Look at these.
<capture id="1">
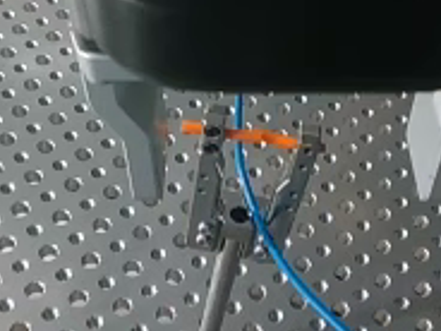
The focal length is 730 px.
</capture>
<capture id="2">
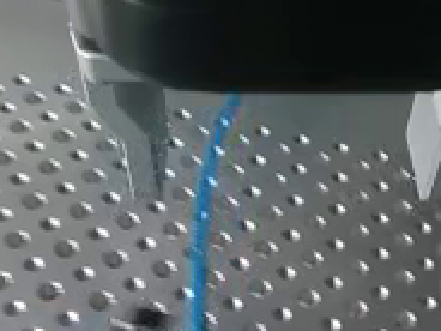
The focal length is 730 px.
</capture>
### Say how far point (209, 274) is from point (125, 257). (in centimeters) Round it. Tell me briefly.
About 3 centimeters apart.

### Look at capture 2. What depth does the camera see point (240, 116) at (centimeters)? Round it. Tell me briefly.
Roughly 36 centimeters from the viewpoint.

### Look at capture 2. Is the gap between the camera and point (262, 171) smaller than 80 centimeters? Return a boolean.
true

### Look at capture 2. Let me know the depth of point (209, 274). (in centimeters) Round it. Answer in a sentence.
It's about 30 centimeters away.

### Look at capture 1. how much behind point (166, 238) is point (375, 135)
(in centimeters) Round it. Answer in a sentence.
That's about 6 centimeters.

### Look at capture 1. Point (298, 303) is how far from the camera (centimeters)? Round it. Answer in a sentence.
It's about 35 centimeters away.

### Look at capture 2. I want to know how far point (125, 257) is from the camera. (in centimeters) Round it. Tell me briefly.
About 30 centimeters.

